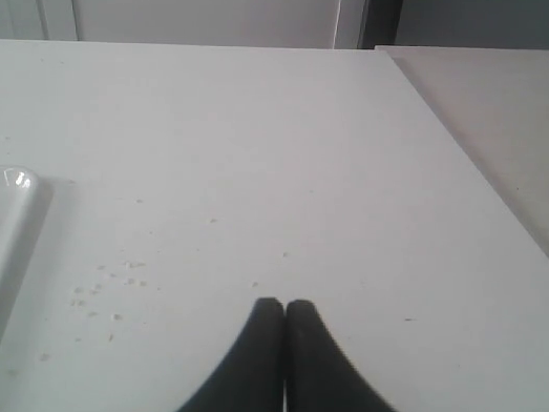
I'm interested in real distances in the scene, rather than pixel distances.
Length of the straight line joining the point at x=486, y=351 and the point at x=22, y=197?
37.0 cm
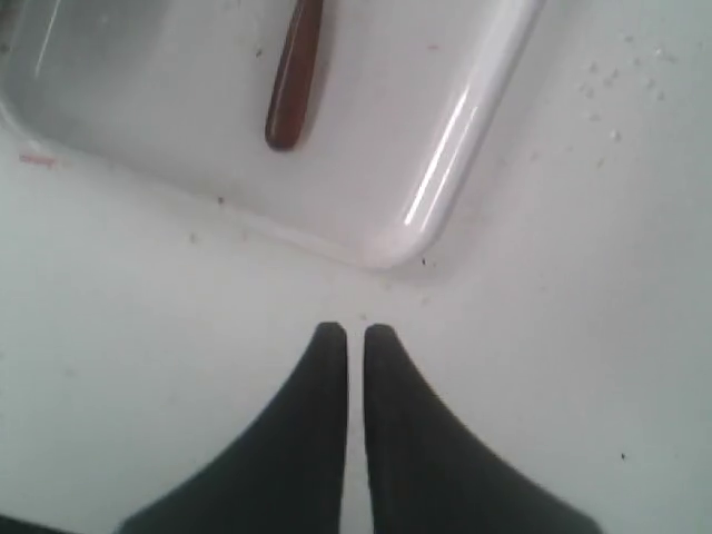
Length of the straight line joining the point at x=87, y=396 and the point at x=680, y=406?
31.0 cm
